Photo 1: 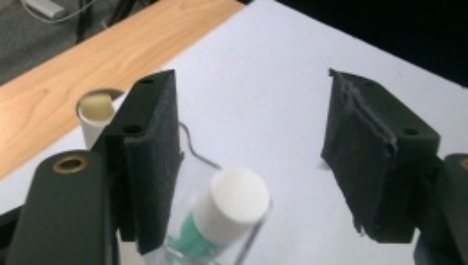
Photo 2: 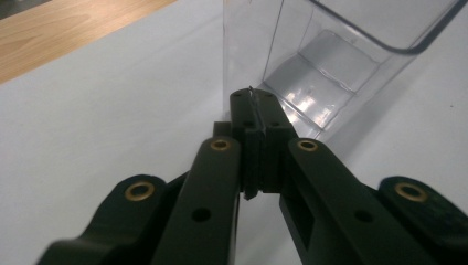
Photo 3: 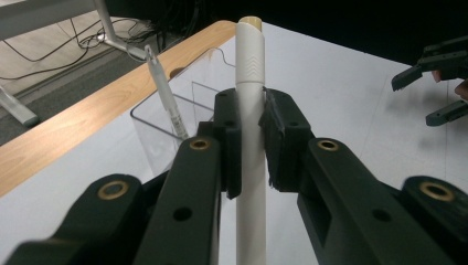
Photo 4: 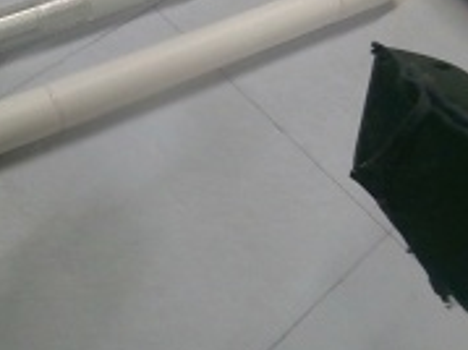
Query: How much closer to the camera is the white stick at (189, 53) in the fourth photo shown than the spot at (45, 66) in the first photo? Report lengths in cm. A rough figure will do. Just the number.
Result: 21
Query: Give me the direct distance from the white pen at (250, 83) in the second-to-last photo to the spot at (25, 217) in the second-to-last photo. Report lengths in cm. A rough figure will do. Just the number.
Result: 26
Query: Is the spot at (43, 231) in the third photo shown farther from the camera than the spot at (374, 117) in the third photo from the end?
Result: Yep
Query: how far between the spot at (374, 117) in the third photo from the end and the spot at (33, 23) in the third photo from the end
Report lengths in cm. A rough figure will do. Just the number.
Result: 29
